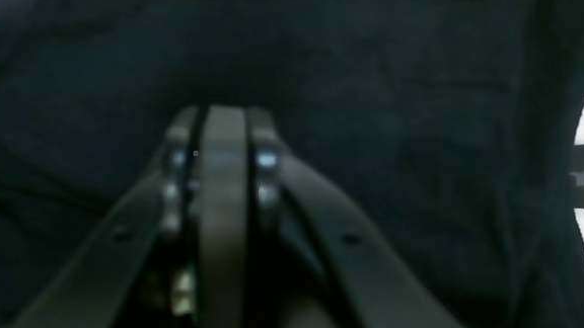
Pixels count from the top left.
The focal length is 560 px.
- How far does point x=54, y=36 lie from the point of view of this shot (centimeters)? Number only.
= 20.2
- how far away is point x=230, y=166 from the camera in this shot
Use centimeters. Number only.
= 9.7
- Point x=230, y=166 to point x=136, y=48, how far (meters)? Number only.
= 0.121
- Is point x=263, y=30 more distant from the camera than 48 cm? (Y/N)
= N
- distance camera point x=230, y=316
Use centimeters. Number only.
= 9.6
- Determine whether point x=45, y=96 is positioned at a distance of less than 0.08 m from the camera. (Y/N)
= N
